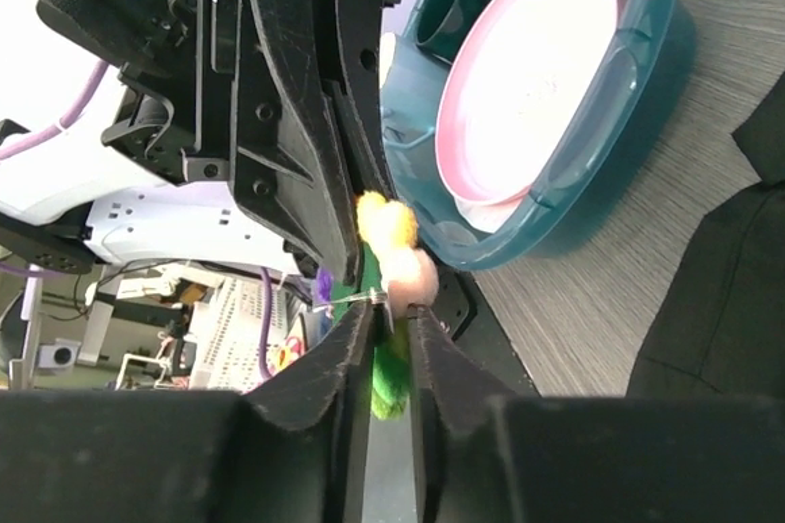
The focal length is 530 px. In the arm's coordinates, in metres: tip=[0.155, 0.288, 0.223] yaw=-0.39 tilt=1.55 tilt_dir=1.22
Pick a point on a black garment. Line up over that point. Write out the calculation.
Black garment: pixel (739, 327)
Where the gripper would land: (391, 314)
Offset right in the picture ≈ 0.004 m
Offset up in the picture ≈ 0.051 m, after correcting for the viewing angle (in raw pixels, the point is below the landing spot)
Picture right, in the arm's axes = (cos(yaw), sin(yaw)) = (cos(-0.39), sin(-0.39)) = (0.925, -0.380)
Picture up, in the arm's axes = (-sin(yaw), cos(yaw)) = (0.380, 0.925)
Move = offset right × picture right + offset up × picture up = 0.004 × (0.925, -0.380) + 0.051 × (0.380, 0.925) = (0.023, 0.046) m
Target = tip + move = (0.155, 0.288) + (0.023, 0.046) = (0.178, 0.334) m
Distance to move = √(0.023² + 0.046²) = 0.051 m
Lined up before moving (within 0.02 m)? 0.051 ≥ 0.02, so no
